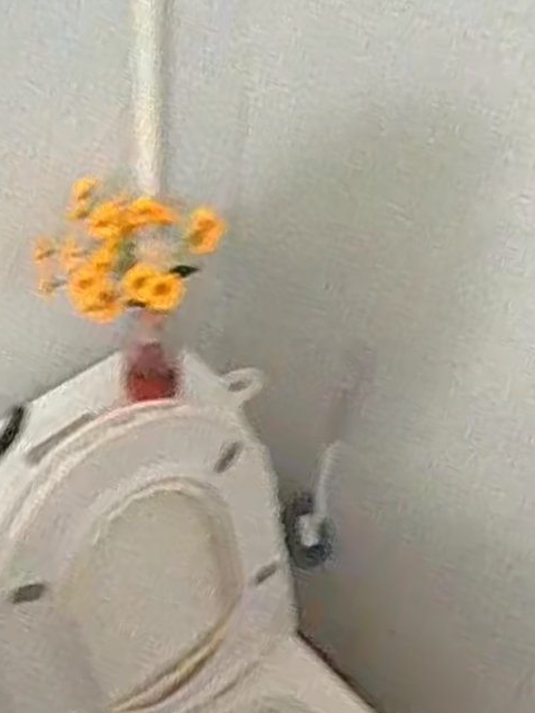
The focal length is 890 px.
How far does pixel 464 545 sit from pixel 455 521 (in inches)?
1.71

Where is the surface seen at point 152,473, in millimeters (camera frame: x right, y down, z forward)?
(-112, 114, 859)

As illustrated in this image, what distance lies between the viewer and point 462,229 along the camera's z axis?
1.202 metres

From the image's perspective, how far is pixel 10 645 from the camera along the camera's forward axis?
81.6cm

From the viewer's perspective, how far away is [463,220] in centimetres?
119.8

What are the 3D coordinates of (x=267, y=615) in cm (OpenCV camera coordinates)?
(0.0, 31.3, 106.1)

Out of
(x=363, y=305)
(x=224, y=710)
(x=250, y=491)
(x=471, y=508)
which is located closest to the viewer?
(x=250, y=491)

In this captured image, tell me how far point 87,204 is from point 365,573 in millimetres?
799

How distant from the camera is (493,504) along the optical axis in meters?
1.370

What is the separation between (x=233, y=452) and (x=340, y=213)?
0.401 m

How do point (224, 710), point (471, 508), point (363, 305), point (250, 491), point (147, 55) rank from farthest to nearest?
point (471, 508), point (363, 305), point (224, 710), point (250, 491), point (147, 55)

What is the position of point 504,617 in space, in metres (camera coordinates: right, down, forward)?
(0.370, 0.410, 1.389)

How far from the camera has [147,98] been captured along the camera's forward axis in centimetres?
87.1

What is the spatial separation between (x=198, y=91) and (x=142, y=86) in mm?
184

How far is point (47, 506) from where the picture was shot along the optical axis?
787mm

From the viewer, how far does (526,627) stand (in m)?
1.384

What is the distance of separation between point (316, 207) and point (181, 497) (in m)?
0.451

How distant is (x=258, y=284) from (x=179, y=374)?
0.291 m

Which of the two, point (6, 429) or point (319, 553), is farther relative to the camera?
point (319, 553)

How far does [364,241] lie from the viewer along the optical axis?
1200 millimetres

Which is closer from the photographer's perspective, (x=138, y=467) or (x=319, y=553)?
(x=138, y=467)

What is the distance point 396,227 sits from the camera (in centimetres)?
119.6
